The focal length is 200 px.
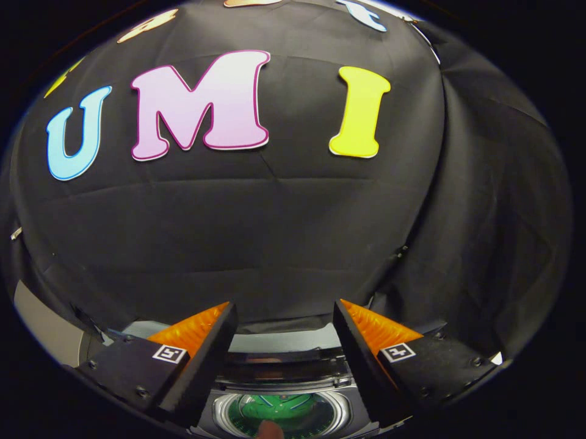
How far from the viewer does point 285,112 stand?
0.40 m

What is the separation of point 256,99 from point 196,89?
0.484ft

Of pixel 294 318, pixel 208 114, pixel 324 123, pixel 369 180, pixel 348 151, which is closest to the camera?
pixel 208 114

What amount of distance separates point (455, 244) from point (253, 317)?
2.939 feet

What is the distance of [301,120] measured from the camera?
422 millimetres

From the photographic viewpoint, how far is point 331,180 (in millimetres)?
528

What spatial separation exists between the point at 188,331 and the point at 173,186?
18.55 inches

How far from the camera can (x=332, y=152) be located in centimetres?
48.4

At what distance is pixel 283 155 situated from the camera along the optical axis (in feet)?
1.53

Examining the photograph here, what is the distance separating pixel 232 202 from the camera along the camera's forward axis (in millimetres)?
509

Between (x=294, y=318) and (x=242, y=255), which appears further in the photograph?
(x=294, y=318)

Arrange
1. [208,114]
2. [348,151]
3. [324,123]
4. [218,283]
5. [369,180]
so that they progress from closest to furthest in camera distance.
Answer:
1. [208,114]
2. [324,123]
3. [348,151]
4. [369,180]
5. [218,283]

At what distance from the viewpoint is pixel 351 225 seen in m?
0.62

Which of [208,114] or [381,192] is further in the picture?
[381,192]

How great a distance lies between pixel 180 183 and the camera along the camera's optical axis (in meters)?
0.45

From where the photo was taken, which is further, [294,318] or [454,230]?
[294,318]

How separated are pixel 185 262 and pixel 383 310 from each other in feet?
3.09

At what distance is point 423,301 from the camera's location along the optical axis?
64.0 centimetres

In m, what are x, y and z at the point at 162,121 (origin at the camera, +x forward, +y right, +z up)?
(0.348, -0.309, 0.278)

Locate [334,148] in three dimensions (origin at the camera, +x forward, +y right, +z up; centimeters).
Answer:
(47.8, 10.6, 21.0)

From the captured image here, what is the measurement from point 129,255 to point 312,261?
25.56 inches

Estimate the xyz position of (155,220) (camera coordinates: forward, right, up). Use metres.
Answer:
(0.479, -0.395, 0.002)

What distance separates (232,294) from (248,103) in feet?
2.36
